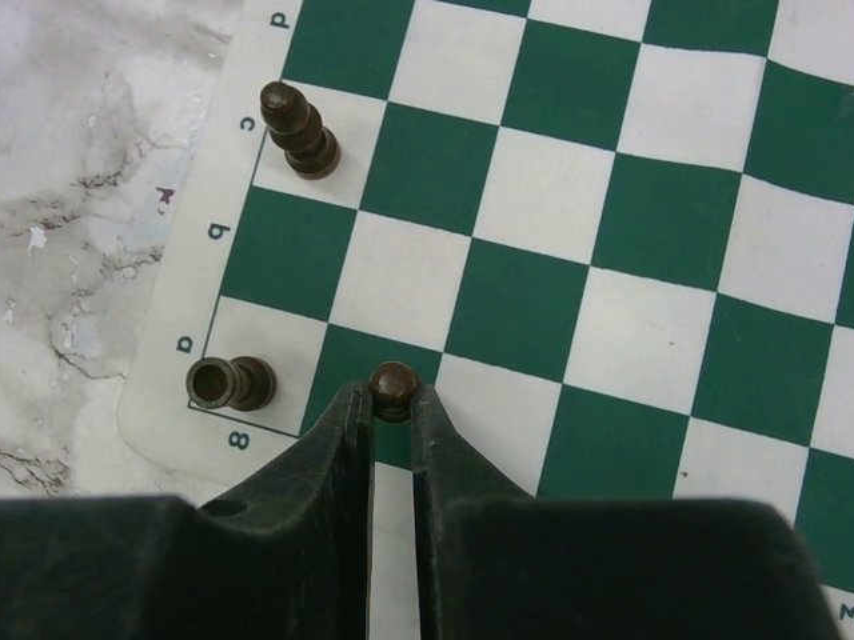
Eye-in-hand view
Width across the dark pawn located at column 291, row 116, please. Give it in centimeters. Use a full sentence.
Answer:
Width-wise, the dark pawn located at column 291, row 116 comes in at 1.5 cm.
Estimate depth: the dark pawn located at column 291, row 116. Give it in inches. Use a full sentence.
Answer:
From the viewpoint of this photo, the dark pawn located at column 291, row 116 is 6.0 in away.
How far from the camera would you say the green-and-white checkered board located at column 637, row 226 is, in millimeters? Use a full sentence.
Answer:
The depth of the green-and-white checkered board located at column 637, row 226 is 177 mm.
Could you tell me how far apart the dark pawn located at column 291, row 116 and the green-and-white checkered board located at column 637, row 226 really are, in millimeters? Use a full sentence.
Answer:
The Euclidean distance from the dark pawn located at column 291, row 116 to the green-and-white checkered board located at column 637, row 226 measures 107 mm.
